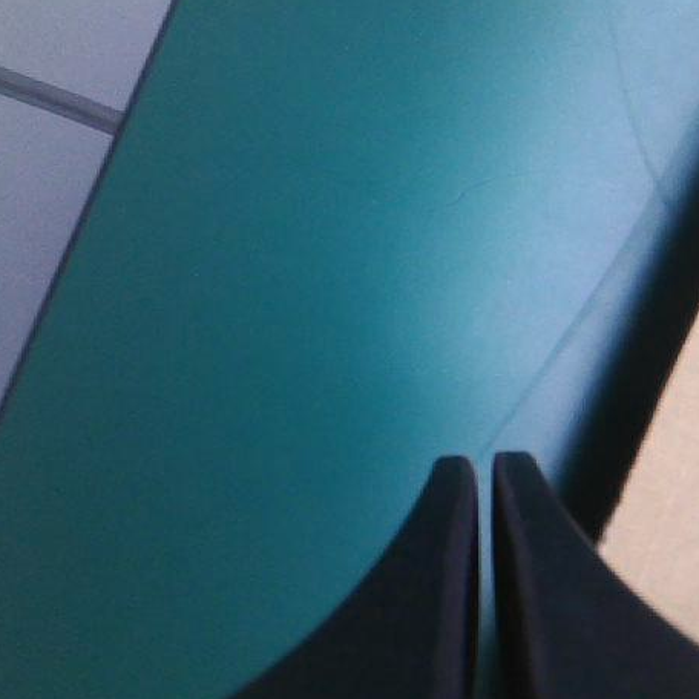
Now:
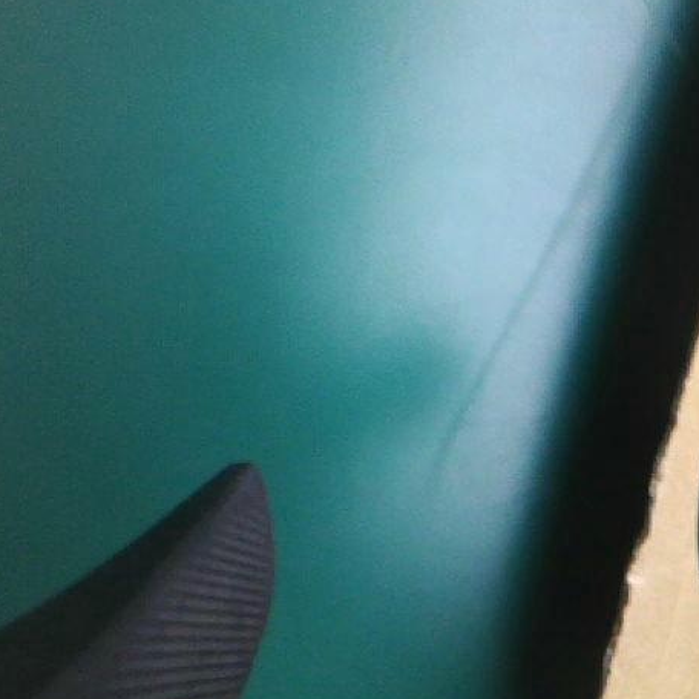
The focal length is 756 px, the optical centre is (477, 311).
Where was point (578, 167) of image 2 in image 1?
[585, 295]
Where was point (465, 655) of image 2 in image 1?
hidden
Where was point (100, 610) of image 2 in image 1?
on the gripper
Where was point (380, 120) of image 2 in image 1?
[440, 239]
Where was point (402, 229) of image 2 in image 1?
[442, 319]
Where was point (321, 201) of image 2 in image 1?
[386, 290]
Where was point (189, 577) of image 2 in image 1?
on the gripper
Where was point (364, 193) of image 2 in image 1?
[418, 289]
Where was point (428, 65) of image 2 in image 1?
[482, 205]
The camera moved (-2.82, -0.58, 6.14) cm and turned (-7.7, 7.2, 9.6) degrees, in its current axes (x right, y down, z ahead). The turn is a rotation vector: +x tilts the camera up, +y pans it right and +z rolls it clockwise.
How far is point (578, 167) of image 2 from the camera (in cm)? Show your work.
Same point in image 1: (585, 295)
Lens distortion: small
Without the rotation = (585, 295) rotated by (7.7, -7.2, -9.6) degrees = (478, 183)
Shift in x = 478 - 578 = -100 px
Pixels from centre = 478 - 477 = 1 px
Depth = (focal length * move right - pixels from centre * move ahead) / shift = (756 * (-2.82) - 1 * 6.14) / (-100) = (-2131.92 - 6.14) / (-100) = -2138.06 / (-100) = 21.4 cm
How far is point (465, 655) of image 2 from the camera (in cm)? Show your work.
Same point in image 1: hidden, so can't triangulate
Depth: about 21.2 cm
